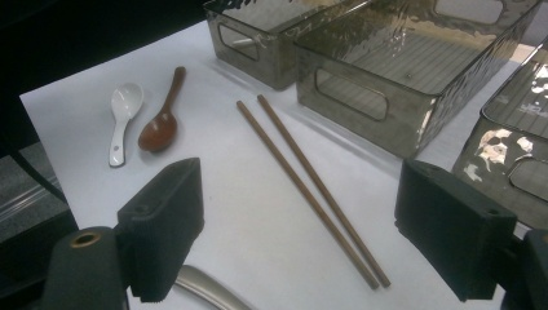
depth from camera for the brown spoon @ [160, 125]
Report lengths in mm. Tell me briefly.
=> I'd estimate 308mm.
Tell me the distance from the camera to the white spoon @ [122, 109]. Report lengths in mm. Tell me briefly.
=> It's roughly 354mm from the lens.
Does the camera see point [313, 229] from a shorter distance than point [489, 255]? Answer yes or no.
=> no
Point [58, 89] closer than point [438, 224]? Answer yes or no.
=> no
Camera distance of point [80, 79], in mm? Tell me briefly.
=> That's 430mm.
